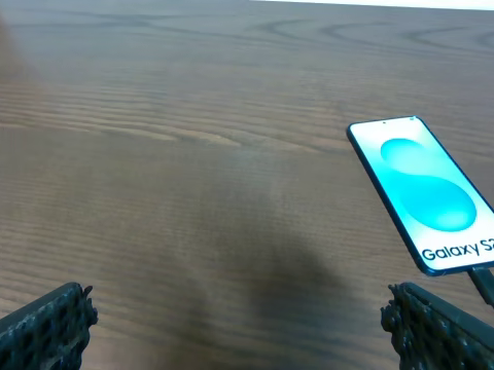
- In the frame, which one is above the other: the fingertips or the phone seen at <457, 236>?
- the phone seen at <457, 236>
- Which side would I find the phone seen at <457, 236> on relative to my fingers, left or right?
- right
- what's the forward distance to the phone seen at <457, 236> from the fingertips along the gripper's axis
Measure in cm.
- 12.8 centimetres
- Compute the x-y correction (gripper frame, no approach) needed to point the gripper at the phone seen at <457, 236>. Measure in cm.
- 16.1 centimetres right and 6.6 centimetres down
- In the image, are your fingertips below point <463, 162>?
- yes
